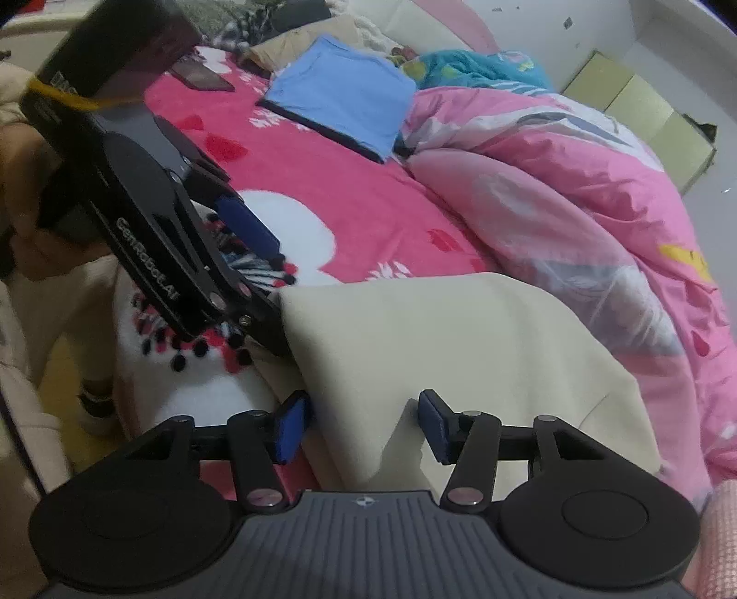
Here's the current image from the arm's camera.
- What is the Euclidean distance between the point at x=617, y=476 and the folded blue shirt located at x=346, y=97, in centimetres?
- About 65.6 centimetres apart.
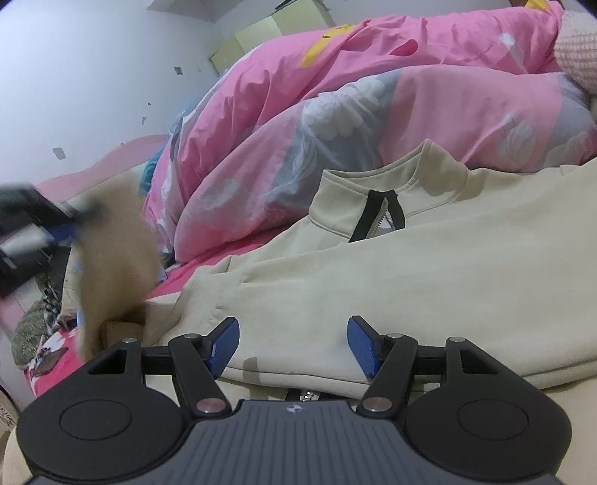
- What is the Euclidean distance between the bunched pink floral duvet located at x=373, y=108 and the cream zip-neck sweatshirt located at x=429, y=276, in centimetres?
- About 23.8 centimetres apart.
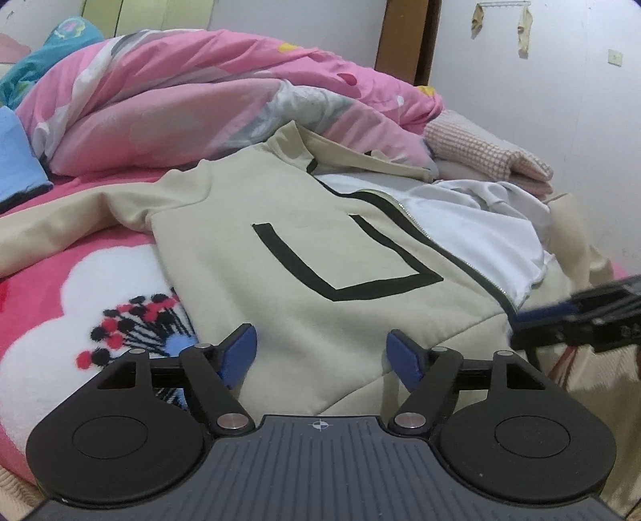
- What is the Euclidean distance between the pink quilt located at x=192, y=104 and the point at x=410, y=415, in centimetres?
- About 48.2 centimetres apart.
